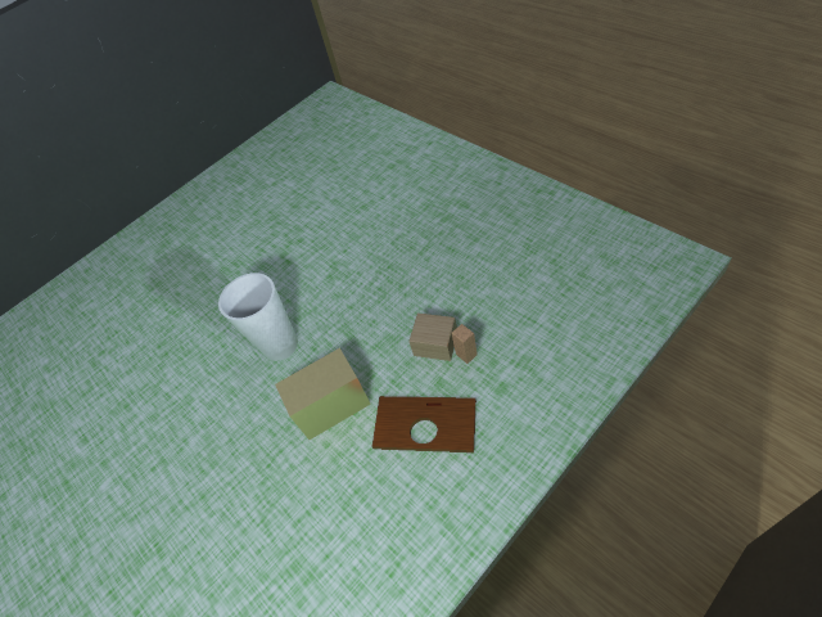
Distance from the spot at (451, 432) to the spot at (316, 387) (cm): 15.8
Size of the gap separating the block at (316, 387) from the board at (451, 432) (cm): 1.1
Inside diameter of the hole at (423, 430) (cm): 3.1
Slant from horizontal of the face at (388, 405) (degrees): 0
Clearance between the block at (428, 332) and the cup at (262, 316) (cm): 15.5
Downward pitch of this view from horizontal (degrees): 53
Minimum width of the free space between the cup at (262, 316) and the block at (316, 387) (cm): 6.9
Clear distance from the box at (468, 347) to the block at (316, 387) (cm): 12.0
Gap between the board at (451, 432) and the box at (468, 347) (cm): 4.8
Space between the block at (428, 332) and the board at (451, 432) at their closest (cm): 5.2
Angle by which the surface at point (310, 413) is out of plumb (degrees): 1
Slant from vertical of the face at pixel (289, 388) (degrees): 90
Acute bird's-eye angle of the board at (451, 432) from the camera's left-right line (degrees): 6
